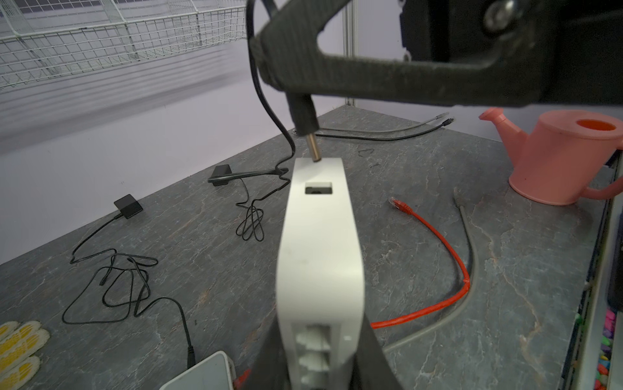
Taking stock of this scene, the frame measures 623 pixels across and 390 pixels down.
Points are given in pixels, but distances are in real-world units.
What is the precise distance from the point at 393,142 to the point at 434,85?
569 millimetres

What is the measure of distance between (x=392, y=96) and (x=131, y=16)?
23.89 inches

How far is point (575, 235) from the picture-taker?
1.055 feet

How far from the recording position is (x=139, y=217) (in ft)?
1.583

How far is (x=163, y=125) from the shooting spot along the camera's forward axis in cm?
54.1

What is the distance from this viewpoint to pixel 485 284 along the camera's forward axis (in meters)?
0.284

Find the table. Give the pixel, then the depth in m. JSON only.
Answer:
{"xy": [505, 269], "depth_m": 0.296}

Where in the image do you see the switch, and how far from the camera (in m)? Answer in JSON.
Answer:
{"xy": [206, 376], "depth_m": 0.229}

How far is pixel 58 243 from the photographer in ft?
1.474

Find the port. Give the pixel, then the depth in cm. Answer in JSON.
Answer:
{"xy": [318, 188], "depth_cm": 8.7}

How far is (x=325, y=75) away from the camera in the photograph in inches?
2.47

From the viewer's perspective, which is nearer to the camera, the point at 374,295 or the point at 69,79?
the point at 374,295

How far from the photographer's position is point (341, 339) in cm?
5.8

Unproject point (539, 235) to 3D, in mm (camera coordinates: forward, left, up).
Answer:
(330, -337, -62)

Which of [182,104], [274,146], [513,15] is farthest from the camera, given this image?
[274,146]

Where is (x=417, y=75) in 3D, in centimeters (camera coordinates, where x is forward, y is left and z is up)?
(6.3, -2.9, 3.1)

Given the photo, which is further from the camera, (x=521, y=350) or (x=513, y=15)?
(x=521, y=350)

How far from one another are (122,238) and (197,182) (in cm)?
18.6

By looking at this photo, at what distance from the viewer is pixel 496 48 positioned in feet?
0.198

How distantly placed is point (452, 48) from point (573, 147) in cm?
40.8
